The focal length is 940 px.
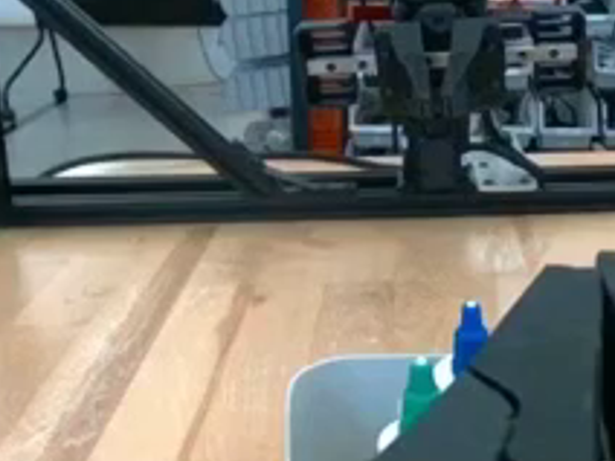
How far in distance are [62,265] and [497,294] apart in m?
0.309

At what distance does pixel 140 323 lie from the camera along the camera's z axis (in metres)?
0.618

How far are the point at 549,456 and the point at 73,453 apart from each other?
17.75 inches

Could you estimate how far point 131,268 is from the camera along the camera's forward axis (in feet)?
2.296

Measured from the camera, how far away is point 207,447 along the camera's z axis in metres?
0.479

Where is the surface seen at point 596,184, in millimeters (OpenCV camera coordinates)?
(247, -38, 782)

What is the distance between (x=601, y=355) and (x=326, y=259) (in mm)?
609

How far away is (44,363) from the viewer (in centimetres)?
57.5

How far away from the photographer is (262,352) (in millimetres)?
567

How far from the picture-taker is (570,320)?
84 millimetres

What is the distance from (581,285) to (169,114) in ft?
2.248

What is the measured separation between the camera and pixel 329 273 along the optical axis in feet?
2.190

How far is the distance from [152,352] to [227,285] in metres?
0.094

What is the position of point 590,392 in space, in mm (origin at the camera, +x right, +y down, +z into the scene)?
(21, 12, 70)

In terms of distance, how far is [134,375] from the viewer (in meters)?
0.555

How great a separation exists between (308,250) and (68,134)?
3.322m

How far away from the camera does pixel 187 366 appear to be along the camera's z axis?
1.838 feet

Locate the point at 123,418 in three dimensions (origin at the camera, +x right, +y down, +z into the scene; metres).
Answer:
(-0.088, 0.093, 0.513)
